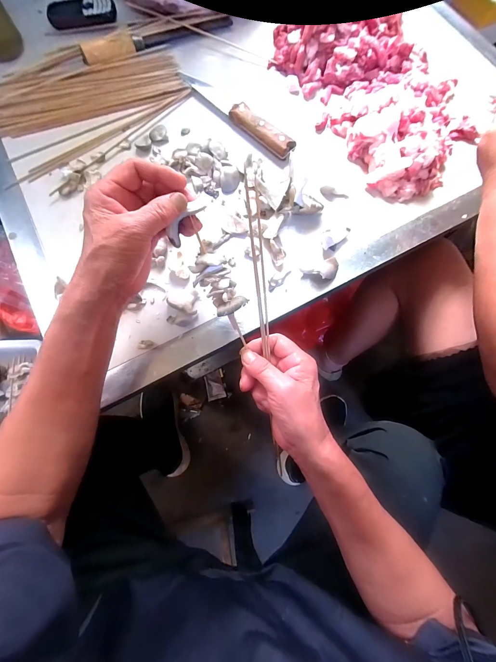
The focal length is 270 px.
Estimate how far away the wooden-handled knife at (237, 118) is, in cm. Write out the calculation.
Opposite edges: (182, 74), (289, 157)
Physical span across the view ~ 21.2 cm
Span in pixels = sqrt((289 - 182)**2 + (157 - 74)**2) = 135 px
Distance = focal length * physical span / span in pixels = 270 * 21.2 / 135 = 42.4 cm
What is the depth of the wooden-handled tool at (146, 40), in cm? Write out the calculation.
Opposite edges: (82, 58), (226, 15)
Physical span across the view ~ 25.7 cm
Span in pixels = sqrt((226 - 82)**2 + (58 - 15)**2) = 150 px
Distance = focal length * physical span / span in pixels = 270 * 25.7 / 150 = 46.3 cm
